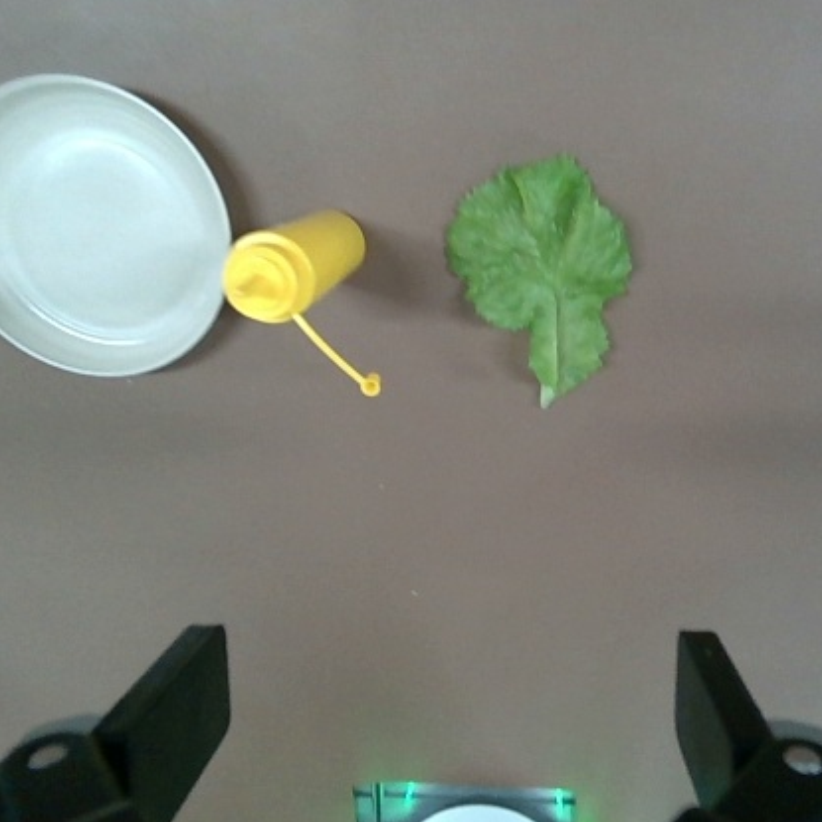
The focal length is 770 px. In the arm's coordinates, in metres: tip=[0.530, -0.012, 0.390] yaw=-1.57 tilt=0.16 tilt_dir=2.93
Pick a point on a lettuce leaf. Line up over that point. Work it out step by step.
Lettuce leaf: at (539, 264)
Where the gripper would land: (506, 309)
Offset right in the picture: about 0.023 m
Offset up in the picture: about 0.030 m
Picture right, in the arm's axes = (cos(yaw), sin(yaw)) = (cos(-1.57), sin(-1.57)) = (0.001, -1.000)
Picture up, in the arm's axes = (-sin(yaw), cos(yaw)) = (1.000, 0.001)
Move = offset right * picture right + offset up * picture up = 0.023 * (0.001, -1.000) + 0.030 * (1.000, 0.001) = (0.030, -0.023) m
Target = tip + move = (0.530, -0.012) + (0.030, -0.023) = (0.560, -0.035) m
Distance to move = sqrt(0.030^2 + (-0.023)^2) = 0.038 m
Lined up before the move (within 0.02 m)? 0.038 >= 0.02, so no
